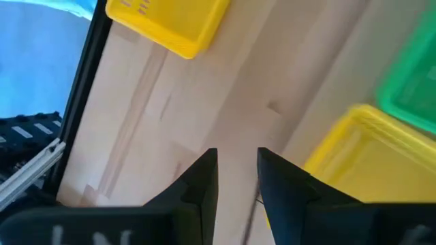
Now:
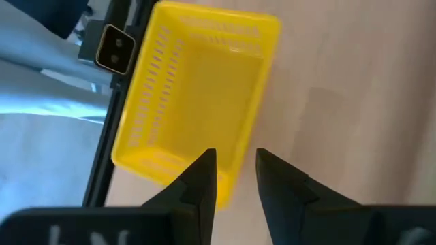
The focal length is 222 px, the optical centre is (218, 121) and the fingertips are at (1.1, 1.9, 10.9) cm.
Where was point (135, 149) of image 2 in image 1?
[127, 9]
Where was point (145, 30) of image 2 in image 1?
out of view
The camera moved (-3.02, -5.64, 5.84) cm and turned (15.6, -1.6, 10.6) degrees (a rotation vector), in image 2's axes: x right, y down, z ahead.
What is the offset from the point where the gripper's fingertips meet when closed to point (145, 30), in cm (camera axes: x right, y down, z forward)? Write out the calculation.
In image 1: out of view, so can't triangulate
Depth ≈ 25.1 cm
Right of the camera = (x − centre x) × depth / focal length = (145 − 218) × 25.1 / 222 = -8.3 cm
Down from the camera = (y − centre y) × depth / focal length = (30 − 121) × 25.1 / 222 = -10.3 cm
From the fingertips = (right, down, depth) − fingertips = (-8.3, -10.3, 25.1) − (1.1, 1.9, 10.9) = (-9.4, -12.2, 14.2) cm
Would the fingertips close on that exact spot? no
